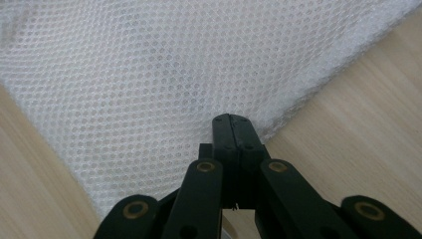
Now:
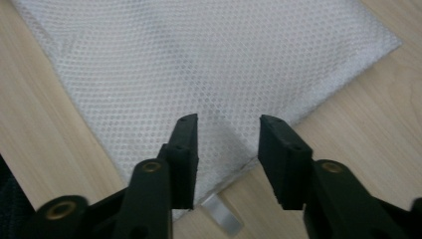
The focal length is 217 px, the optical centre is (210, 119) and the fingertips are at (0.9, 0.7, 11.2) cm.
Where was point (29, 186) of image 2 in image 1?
[5, 237]
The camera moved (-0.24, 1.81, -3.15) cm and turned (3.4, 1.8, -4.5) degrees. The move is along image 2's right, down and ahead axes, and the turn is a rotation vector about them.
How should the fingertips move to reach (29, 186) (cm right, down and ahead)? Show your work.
In image 1: (5, 237)
Lens distortion: small
With the camera's turn undone = (5, 237) rotated by (-3.4, -1.8, 4.5) degrees = (-25, 240)
Disparity in x = -25 - 29 = -54 px
Pixels from centre = -25 - 210 = -235 px
Depth = (focal length · move right - pixels from centre · move ahead) / disparity = (217 · (-0.24) - (-235) · (-3.15)) / (-54) = (-52.08 - 740.25) / (-54) = -792.33 / (-54) = 14.7 cm
Right of the camera ≈ -12.4 cm
Down from the camera ≈ 4.6 cm
Offset = (right, down, depth) - fingertips = (-12.4, 4.6, 14.7) - (0.9, 0.7, 11.2) = (-13.3, 3.9, 3.5) cm
Between the fingers? no
